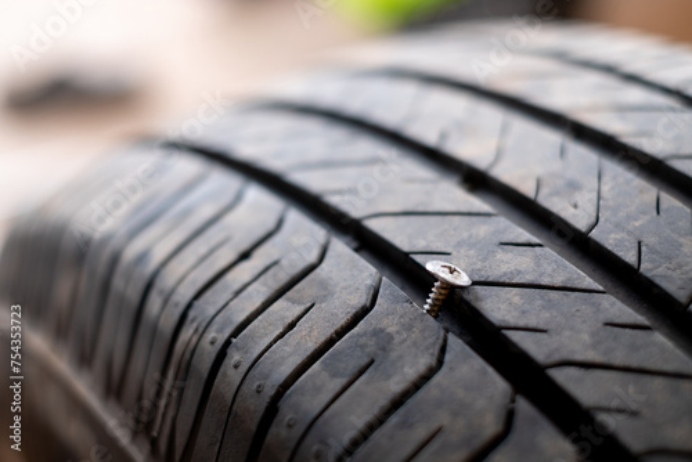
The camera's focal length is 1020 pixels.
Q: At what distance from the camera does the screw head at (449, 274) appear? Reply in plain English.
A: Close to 22.5 cm.
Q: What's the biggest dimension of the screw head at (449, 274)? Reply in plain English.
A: around 1.0 cm
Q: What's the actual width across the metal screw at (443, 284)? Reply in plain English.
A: Best guess: 1.0 cm.
